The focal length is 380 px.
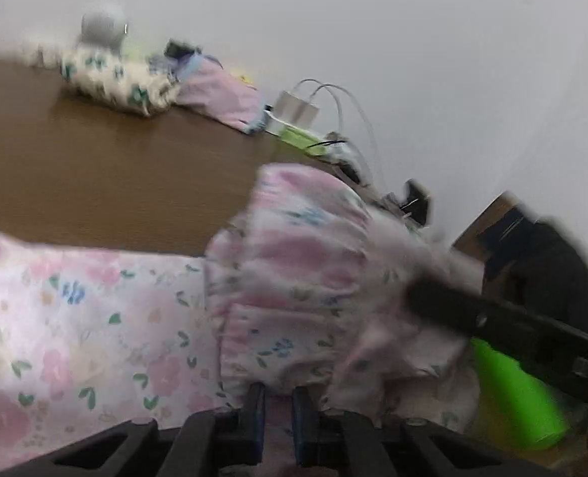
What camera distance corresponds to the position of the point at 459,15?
0.758m

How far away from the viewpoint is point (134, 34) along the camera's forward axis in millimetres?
577

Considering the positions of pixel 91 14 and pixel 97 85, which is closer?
pixel 97 85

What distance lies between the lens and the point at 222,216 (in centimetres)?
30.0

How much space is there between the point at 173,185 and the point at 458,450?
0.279m

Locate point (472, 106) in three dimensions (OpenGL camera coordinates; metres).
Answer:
(0.510, 0.403, -0.952)

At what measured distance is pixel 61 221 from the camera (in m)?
0.187

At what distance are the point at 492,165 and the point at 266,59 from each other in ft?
2.753

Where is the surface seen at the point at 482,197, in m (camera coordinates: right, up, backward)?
(0.672, 0.170, -1.218)

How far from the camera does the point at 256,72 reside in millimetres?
724

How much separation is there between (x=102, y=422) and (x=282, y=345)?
79mm

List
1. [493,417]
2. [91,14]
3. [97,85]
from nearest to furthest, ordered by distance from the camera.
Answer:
[493,417] < [97,85] < [91,14]

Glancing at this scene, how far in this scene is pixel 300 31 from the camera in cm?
69.6

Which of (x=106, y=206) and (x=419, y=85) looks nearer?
(x=106, y=206)

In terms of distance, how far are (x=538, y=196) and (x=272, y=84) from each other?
98.3 cm

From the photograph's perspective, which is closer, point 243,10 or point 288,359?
point 288,359

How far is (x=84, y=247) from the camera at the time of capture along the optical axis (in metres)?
0.184

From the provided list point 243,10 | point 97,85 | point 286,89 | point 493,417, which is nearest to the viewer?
point 493,417

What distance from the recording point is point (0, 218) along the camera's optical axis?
0.159 m

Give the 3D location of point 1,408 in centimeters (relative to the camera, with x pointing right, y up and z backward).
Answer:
(-10.1, -5.3, -8.9)

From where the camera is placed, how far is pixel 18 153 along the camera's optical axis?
211 millimetres

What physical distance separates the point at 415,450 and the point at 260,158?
0.449 meters

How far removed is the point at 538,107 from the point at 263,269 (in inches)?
51.97
